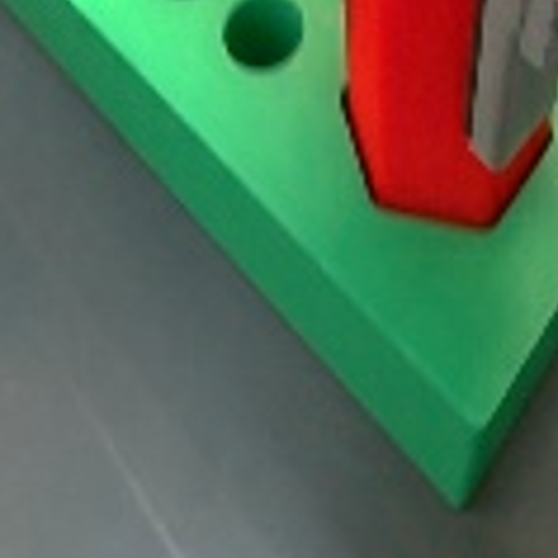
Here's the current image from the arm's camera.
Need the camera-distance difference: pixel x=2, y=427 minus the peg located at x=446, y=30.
9.0 centimetres

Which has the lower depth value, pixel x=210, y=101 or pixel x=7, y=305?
pixel x=210, y=101

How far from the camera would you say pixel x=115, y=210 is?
24.2 centimetres

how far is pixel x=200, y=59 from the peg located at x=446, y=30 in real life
8.2 centimetres

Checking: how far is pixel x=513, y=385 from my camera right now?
15.9 centimetres

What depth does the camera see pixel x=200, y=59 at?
19.4 centimetres

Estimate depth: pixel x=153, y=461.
21.1 centimetres

